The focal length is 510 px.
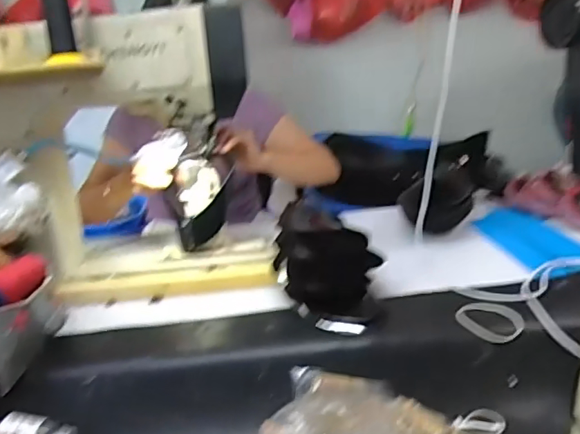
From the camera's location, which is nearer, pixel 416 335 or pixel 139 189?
pixel 416 335

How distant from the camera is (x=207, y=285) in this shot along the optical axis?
2.822ft

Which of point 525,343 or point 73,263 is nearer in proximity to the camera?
point 525,343

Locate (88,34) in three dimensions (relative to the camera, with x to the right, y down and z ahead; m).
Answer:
(-0.319, -0.289, 0.778)

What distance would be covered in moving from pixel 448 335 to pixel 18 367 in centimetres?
57.7

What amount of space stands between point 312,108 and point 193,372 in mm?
1787

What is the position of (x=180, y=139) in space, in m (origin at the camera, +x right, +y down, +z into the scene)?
(-0.189, -0.134, 0.859)

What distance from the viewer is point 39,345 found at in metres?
0.679

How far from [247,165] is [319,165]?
0.214m

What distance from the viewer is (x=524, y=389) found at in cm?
66.8

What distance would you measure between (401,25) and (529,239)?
1509 mm

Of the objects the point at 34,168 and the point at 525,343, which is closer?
the point at 525,343

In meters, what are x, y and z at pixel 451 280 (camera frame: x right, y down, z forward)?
(0.245, 0.099, 0.818)

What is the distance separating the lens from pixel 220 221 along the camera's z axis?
0.942 meters

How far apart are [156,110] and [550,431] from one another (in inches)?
27.87

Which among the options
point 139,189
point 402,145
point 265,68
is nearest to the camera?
point 139,189

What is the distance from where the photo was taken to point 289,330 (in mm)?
732

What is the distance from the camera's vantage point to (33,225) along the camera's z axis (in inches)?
29.25

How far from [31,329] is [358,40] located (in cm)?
189.8

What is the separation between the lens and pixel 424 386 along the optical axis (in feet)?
2.221

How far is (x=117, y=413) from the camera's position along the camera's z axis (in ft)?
2.064

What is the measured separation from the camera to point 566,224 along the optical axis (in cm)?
98.4

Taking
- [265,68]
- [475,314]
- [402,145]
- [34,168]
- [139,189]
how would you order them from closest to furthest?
[475,314] < [34,168] < [139,189] < [402,145] < [265,68]
